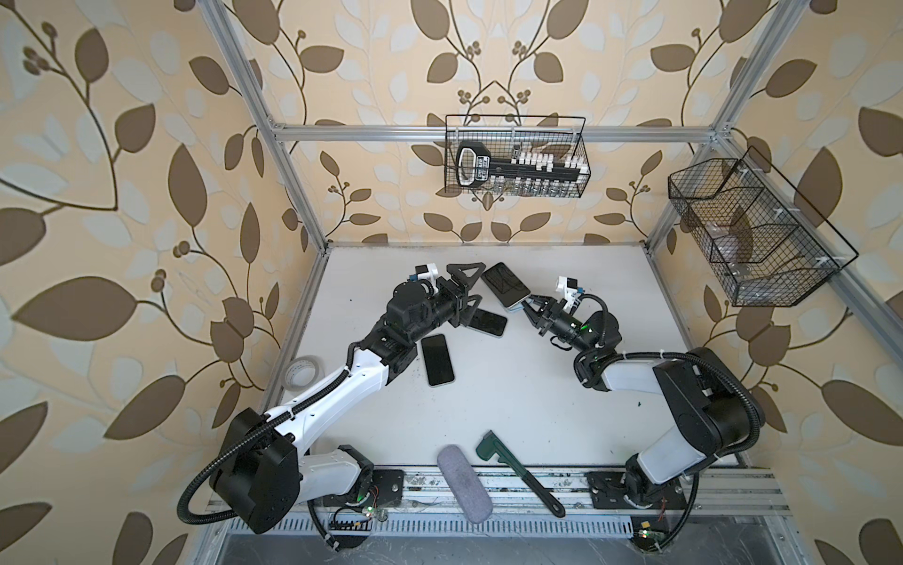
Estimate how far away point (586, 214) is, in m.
1.168
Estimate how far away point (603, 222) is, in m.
1.181
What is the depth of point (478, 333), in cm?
100.0
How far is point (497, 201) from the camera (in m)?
1.122
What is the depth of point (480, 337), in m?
0.997
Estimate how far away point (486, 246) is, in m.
1.274
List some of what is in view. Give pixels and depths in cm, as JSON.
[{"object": "left black smartphone", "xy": [439, 364], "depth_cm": 93.1}, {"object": "black socket tool set", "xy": [522, 173], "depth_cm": 85.0}]
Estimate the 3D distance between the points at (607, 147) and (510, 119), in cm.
29.3
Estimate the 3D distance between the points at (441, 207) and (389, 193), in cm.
17.3
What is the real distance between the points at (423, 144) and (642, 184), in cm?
68.0
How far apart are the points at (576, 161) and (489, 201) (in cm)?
35.3
